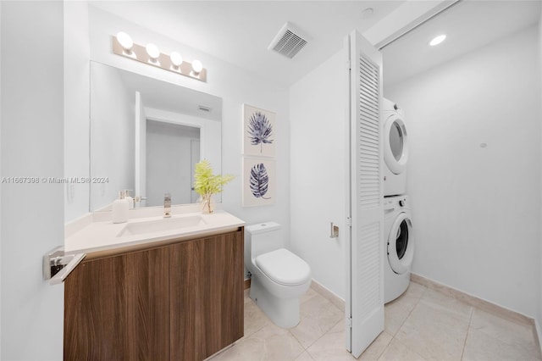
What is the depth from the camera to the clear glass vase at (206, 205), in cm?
160.4
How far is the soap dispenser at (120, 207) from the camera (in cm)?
124.1
